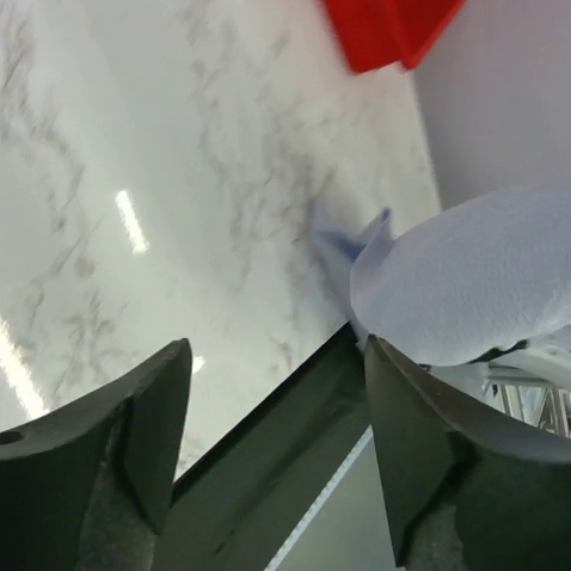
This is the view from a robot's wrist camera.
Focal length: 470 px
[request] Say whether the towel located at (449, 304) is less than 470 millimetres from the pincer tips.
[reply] Yes.
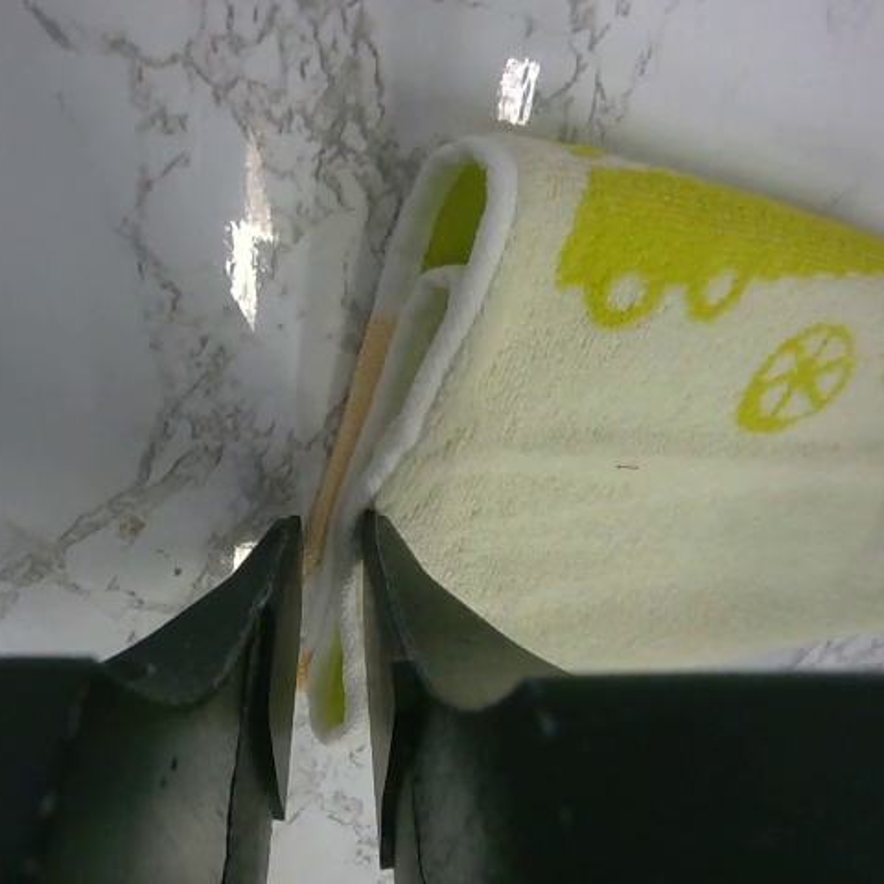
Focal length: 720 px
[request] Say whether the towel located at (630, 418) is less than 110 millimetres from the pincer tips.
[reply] Yes.
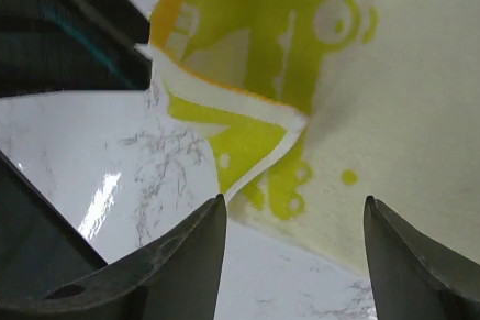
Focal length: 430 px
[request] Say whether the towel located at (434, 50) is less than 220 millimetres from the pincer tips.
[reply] Yes.
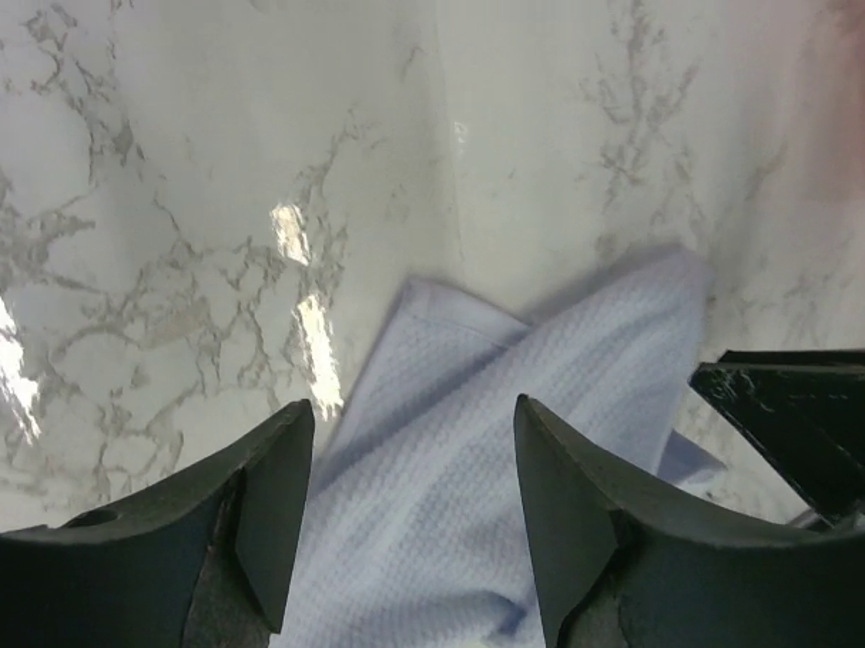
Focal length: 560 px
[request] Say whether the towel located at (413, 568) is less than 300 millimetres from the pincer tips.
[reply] Yes.
